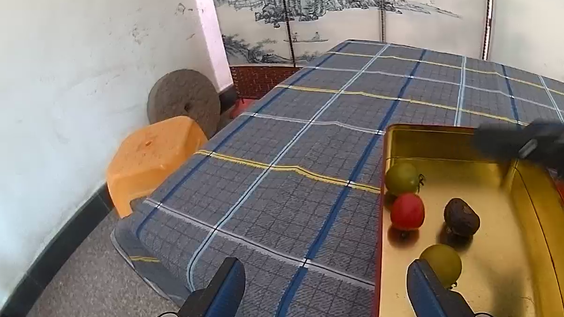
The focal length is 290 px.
For grasp planning: is the width of the small red tomato @ [408, 210] less than 6.9 centimetres? (yes/no)
yes
Must the small red tomato @ [408, 210] go left or right to be in the horizontal centre of the picture?
left
Right or left? Which way must the dark wrinkled fruit @ [460, 216] be moved for it to appear horizontally centred in the photo?
left
